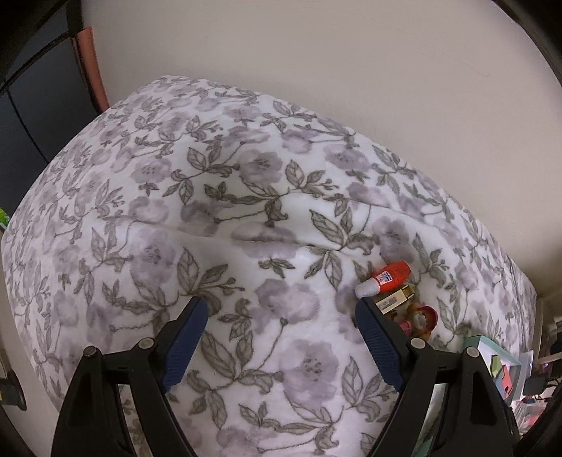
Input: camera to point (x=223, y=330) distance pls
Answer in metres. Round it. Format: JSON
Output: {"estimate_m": 0.20}
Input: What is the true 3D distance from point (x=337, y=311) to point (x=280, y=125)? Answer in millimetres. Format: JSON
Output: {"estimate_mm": 302}
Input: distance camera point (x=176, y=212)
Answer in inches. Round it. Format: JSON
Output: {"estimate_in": 10}
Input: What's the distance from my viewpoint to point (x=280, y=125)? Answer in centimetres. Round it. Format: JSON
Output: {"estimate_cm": 33}
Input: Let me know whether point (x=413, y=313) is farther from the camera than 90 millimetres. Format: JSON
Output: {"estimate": true}
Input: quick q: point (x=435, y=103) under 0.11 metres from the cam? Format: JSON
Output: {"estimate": false}
